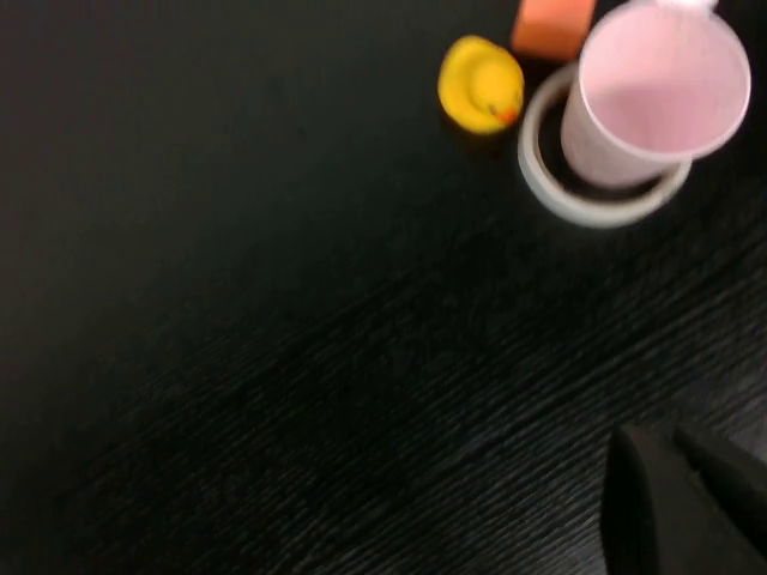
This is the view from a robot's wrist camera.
Straight-line distance, the yellow duck at <481, 86> to the orange block at <553, 26>: 0.057 meters.
The physical width of the yellow duck comes out to 0.053 meters.
The distance from the camera to the orange block is 0.430 meters.
